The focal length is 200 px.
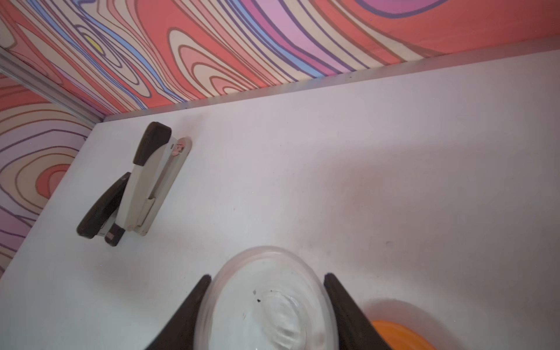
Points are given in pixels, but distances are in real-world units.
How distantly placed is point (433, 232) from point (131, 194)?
34.2 cm

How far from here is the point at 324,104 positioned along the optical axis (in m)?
0.252

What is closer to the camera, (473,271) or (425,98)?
(473,271)

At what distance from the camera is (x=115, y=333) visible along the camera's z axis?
0.237 meters

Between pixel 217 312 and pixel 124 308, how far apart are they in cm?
25.2

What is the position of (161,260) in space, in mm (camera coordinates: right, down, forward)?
(-142, 104, 255)

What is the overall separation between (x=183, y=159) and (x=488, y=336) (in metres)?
0.361

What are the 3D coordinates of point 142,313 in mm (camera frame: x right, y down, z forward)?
(-153, 155, 233)

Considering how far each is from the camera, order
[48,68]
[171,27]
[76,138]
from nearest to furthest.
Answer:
[171,27] → [48,68] → [76,138]

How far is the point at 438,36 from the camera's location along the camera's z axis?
0.731 ft

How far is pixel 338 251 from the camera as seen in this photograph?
6.95 inches

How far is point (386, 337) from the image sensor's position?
13.8cm

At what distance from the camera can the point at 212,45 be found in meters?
0.303

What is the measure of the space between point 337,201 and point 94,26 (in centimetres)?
45.9

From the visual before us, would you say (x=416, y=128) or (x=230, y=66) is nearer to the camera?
(x=416, y=128)

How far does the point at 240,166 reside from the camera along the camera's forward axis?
0.875 ft

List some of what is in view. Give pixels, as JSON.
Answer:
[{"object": "clear jar", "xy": [267, 306]}]

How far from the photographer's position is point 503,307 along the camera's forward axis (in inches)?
4.95
